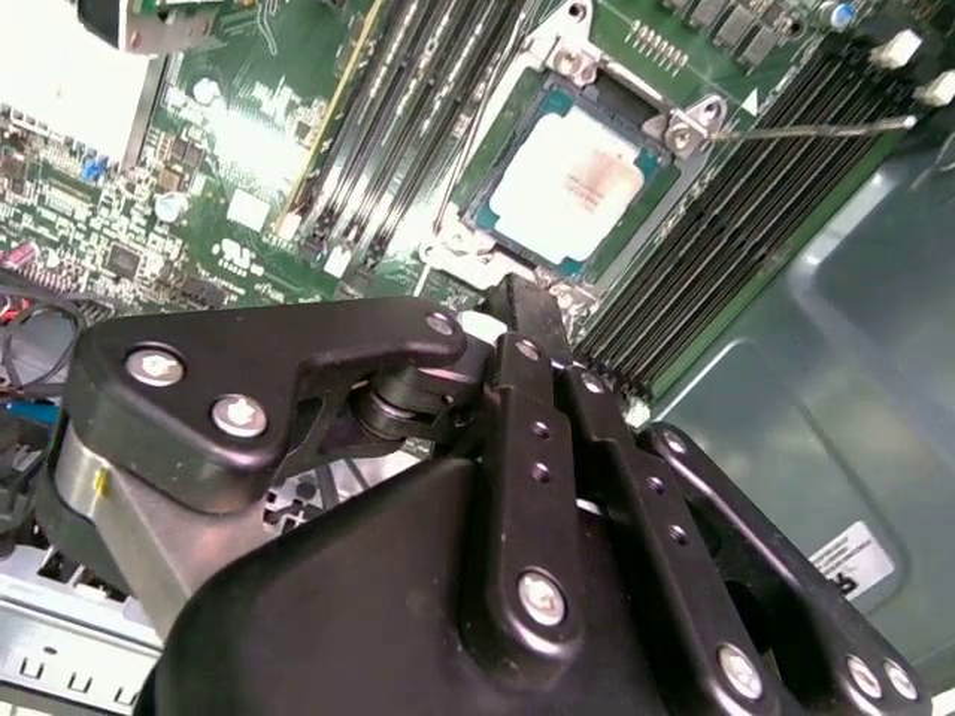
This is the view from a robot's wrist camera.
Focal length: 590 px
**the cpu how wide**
Approximately 1.7 inches.

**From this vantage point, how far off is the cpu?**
Approximately 8.0 inches.

